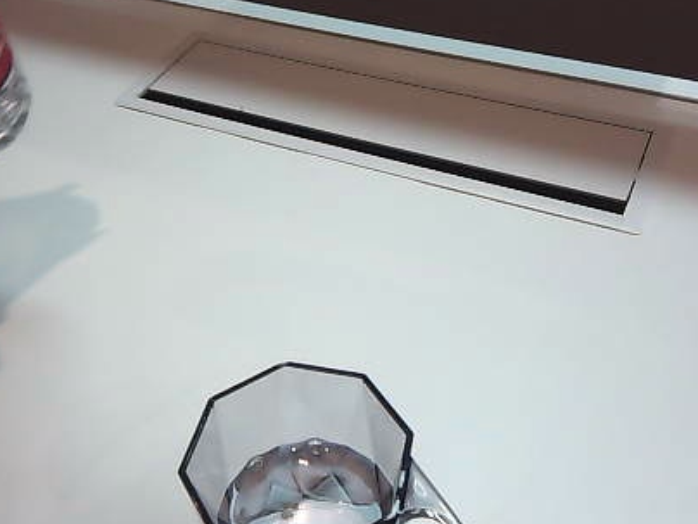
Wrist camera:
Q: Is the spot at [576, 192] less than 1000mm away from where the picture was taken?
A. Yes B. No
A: A.
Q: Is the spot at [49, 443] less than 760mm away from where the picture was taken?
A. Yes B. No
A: A.
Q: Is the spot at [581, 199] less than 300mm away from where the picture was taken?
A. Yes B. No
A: B.
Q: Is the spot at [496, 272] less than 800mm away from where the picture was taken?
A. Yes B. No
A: A.
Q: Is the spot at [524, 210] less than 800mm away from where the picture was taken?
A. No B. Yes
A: B.
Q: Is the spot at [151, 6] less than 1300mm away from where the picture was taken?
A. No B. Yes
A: B.
